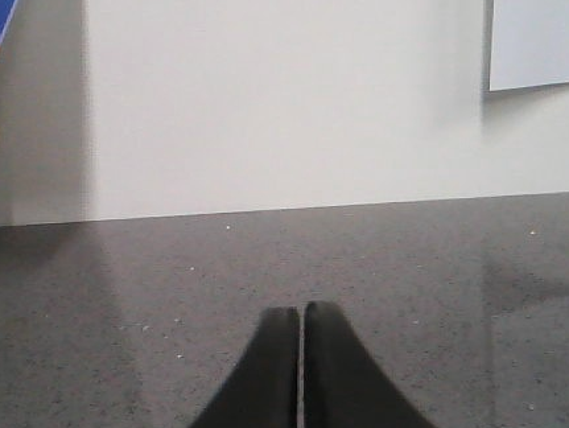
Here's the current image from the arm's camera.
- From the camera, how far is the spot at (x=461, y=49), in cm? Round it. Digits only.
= 67
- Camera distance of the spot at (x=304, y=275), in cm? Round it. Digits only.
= 53
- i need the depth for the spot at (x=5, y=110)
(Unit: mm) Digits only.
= 711
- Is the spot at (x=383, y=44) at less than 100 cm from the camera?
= Yes
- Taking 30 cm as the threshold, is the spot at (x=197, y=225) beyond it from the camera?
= Yes
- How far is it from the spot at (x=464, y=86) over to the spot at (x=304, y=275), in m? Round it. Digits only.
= 0.30
